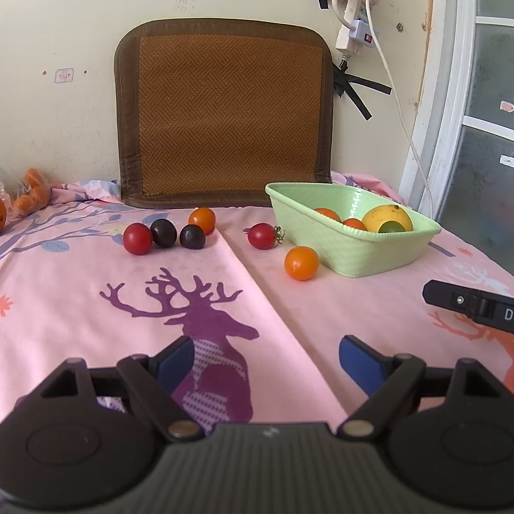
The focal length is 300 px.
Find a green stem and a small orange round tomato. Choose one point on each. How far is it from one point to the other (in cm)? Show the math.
Green stem: pixel (279, 234), depth ≈ 30.8 cm
Small orange round tomato: pixel (302, 263), depth ≈ 25.0 cm
Gap in the image plane ≈ 3.7 cm
Depth gap = 30.8 − 25.0 = 5.8 cm
Straight-line distance = √(gap in the image plane² + depth gap²) = √(3.7² + 5.8²) = 6.9 cm
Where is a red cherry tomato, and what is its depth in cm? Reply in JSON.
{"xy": [137, 238], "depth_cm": 25.0}
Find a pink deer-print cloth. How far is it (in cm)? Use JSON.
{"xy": [46, 301], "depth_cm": 17.9}
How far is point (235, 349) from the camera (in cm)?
17.7
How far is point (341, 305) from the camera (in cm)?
23.6
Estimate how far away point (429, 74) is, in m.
0.52
